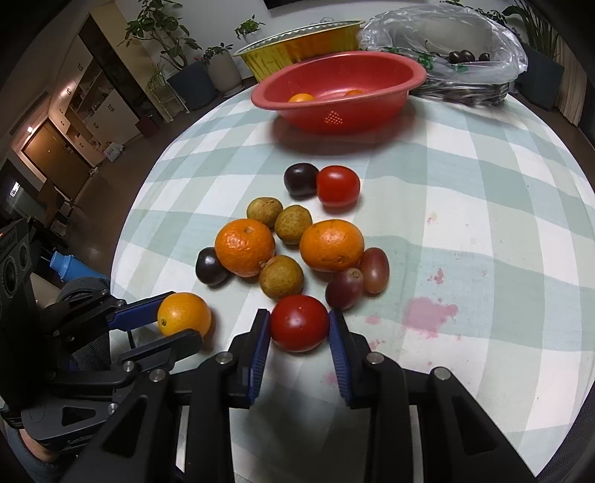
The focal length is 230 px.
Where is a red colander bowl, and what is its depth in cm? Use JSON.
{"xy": [385, 76], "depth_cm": 20.8}
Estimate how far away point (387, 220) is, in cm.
14.9
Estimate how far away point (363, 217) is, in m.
0.157
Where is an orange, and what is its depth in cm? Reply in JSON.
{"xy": [244, 243], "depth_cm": 13.7}
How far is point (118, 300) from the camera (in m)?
0.128
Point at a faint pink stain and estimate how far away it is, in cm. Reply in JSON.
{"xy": [424, 315], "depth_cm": 11.4}
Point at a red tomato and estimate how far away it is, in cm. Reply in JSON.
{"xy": [298, 317], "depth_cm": 11.1}
